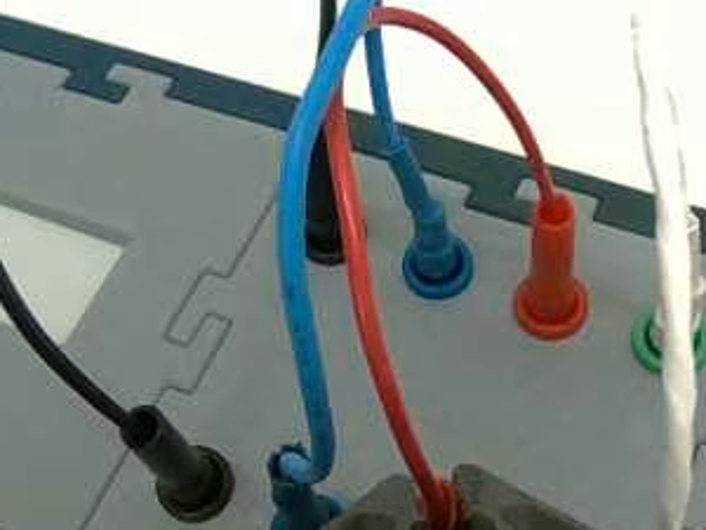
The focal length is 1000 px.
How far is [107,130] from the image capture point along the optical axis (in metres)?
0.23

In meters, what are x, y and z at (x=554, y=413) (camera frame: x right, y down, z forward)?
(0.037, 0.027, 0.181)

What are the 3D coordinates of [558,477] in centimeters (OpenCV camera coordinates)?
(3.7, 3.8, 17.4)

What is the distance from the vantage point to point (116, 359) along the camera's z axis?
0.20 metres

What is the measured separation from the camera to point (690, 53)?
310mm

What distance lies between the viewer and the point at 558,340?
190 millimetres

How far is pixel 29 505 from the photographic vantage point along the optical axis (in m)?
0.18

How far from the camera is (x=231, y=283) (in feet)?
0.67

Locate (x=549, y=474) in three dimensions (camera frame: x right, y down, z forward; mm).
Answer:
(35, 37, 175)

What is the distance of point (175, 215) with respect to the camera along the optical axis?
0.22 metres

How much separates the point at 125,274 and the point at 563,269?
0.09 metres

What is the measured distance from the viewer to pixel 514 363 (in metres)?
0.19

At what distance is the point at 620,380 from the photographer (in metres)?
0.18
